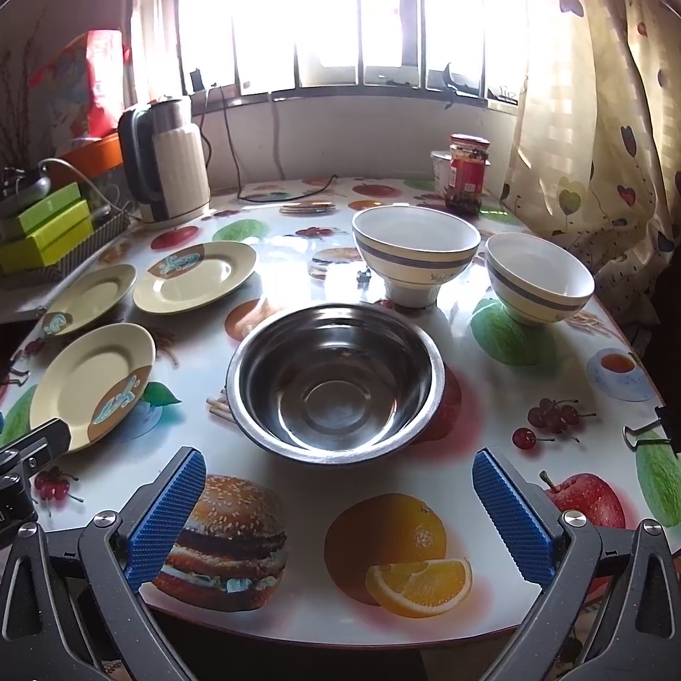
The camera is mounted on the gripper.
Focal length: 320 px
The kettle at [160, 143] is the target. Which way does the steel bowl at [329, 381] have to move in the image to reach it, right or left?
Left.

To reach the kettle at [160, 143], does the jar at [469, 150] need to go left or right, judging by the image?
Left.

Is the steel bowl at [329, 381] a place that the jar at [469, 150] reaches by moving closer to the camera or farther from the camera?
Closer.

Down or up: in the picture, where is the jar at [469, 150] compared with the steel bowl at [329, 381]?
Up.

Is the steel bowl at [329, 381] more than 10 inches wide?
Nope.

